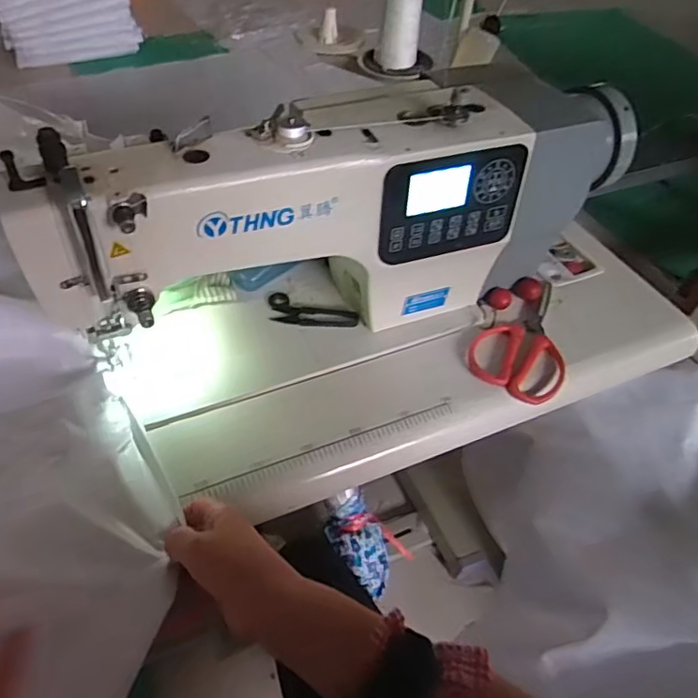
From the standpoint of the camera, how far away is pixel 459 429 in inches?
22.97

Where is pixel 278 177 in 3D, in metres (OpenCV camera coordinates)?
(-0.059, -0.141, 0.454)

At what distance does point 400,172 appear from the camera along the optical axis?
1.604 ft

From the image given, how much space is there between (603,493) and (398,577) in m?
0.615

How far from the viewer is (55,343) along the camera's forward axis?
0.560m

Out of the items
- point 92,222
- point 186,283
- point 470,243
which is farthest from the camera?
point 186,283

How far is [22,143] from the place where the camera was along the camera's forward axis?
130.7cm

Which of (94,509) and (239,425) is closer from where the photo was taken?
(94,509)

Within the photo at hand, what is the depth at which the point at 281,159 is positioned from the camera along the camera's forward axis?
0.463 metres

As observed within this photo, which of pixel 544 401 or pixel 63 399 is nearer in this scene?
pixel 63 399

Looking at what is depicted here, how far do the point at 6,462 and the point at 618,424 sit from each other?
0.782m

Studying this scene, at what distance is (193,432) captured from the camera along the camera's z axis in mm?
527

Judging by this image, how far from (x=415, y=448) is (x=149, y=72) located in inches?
102.66

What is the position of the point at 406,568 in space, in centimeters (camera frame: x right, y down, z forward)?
(12.2, 48.0, 129.6)

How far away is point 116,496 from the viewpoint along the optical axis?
0.477 meters

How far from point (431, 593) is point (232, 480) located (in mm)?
897

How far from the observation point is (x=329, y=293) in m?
0.682

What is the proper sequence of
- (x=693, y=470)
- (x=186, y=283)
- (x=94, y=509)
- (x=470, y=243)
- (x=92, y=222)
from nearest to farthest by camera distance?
(x=92, y=222)
(x=94, y=509)
(x=470, y=243)
(x=186, y=283)
(x=693, y=470)

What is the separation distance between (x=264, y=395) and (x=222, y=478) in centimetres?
8.7

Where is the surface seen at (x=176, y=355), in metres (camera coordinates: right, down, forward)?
(-0.187, 0.005, 0.601)

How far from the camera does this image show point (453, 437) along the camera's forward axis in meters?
0.580

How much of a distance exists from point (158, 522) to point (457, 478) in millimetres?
967
